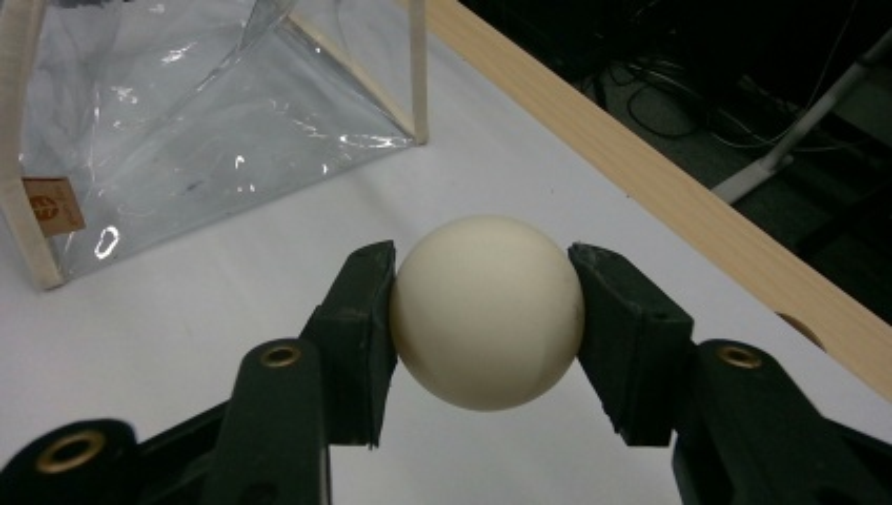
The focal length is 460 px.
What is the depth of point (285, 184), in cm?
30.4
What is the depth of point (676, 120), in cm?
152.4
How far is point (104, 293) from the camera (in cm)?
24.2
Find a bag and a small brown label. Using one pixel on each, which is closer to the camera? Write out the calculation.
Bag: pixel (198, 116), depth ≈ 33.0 cm
Small brown label: pixel (55, 207), depth ≈ 22.8 cm
Depths: 22.8 < 33.0
Closer to the camera: small brown label
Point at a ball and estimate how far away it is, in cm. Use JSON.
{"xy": [487, 312], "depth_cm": 6.9}
